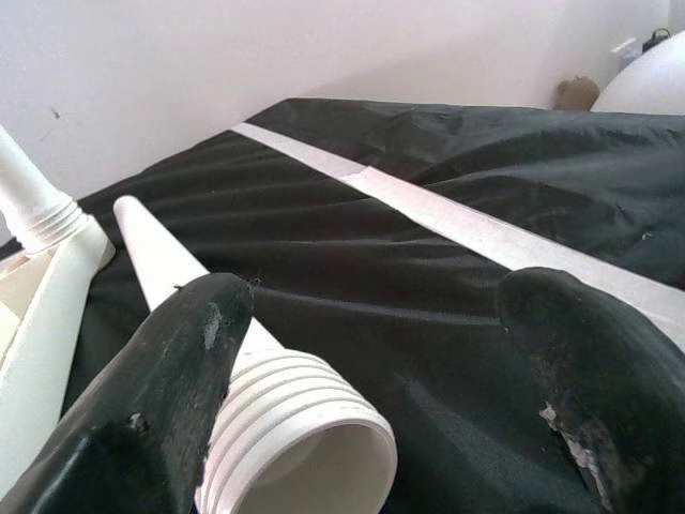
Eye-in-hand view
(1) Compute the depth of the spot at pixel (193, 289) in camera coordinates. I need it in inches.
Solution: 3.3 in
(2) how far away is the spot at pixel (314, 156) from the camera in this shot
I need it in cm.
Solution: 39.9 cm
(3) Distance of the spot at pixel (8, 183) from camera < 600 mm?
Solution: yes
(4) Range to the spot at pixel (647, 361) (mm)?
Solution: 64 mm
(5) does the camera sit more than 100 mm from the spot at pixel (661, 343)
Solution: no
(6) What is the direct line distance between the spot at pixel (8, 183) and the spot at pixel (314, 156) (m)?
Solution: 0.236 m
